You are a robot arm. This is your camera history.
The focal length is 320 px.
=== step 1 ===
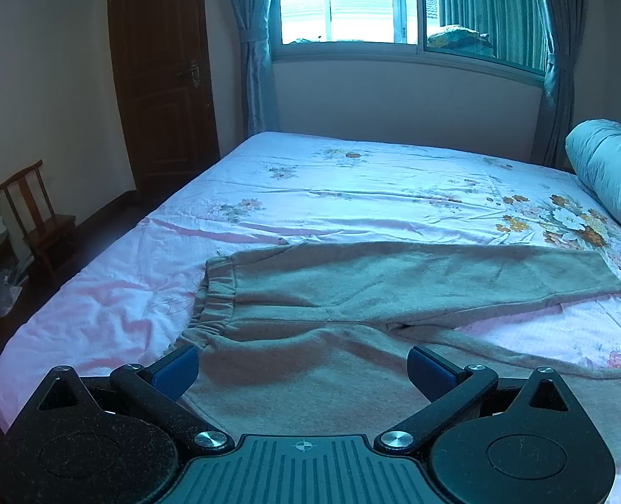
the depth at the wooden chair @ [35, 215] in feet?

4.4 ft, roughly.

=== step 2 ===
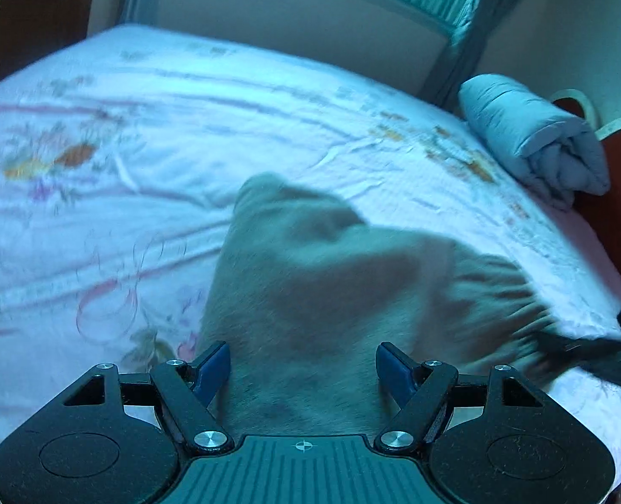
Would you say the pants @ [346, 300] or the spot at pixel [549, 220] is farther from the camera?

The spot at pixel [549, 220], it's more distant.

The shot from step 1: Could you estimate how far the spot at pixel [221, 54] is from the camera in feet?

The spot at pixel [221, 54] sits about 5.2 ft away.

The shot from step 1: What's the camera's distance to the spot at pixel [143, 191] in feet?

Somewhere near 7.2 ft.

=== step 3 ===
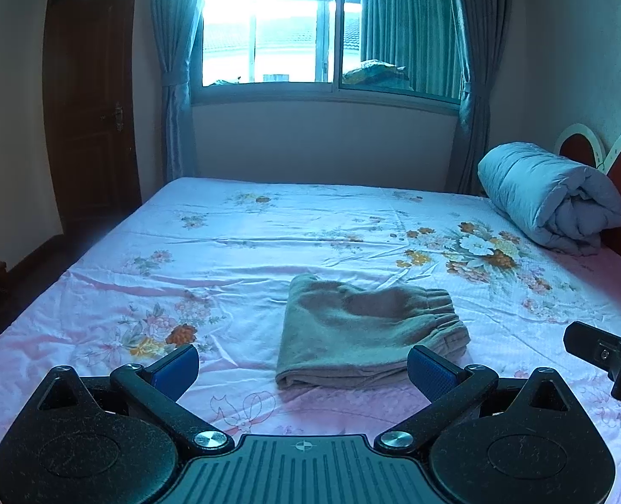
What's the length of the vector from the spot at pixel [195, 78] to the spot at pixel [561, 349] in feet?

6.6 ft

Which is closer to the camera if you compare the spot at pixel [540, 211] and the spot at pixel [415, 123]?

Going with the spot at pixel [540, 211].

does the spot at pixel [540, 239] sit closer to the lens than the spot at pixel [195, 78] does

yes

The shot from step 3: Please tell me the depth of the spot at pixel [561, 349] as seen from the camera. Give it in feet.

1.6 ft or so.

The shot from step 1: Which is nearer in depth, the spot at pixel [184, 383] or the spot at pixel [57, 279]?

The spot at pixel [184, 383] sits closer.

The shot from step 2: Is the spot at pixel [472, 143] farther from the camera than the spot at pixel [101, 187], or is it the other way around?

Looks like the spot at pixel [472, 143].

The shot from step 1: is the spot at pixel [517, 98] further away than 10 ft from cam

no

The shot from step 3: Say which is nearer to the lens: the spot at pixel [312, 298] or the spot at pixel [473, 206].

The nearer one is the spot at pixel [312, 298].

